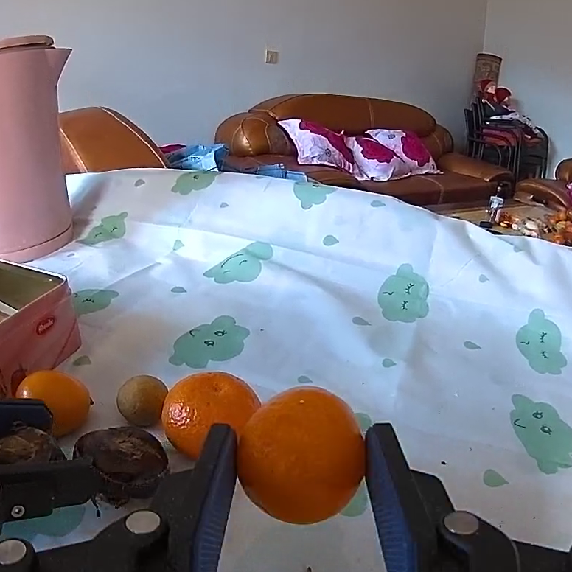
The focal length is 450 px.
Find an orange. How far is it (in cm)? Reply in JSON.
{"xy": [301, 448], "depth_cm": 11.0}
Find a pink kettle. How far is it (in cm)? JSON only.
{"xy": [3, 195], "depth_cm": 36.4}
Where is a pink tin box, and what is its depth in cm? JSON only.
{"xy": [40, 335], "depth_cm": 24.1}
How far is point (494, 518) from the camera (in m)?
0.18
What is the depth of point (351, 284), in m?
0.38
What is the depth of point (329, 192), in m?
0.43
